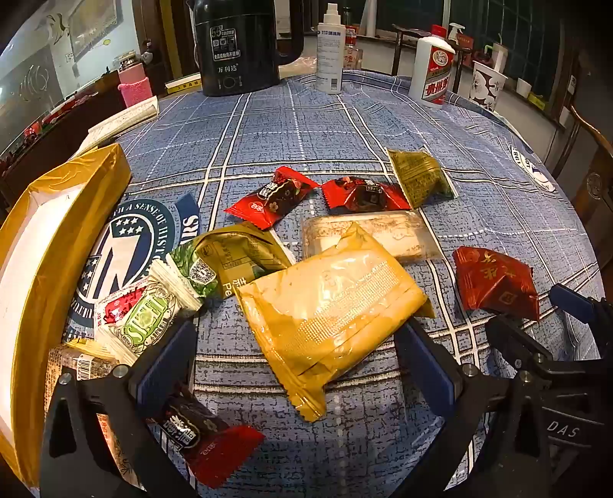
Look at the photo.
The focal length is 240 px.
Find a yellow snack pack and give the pixel.

(329, 302)

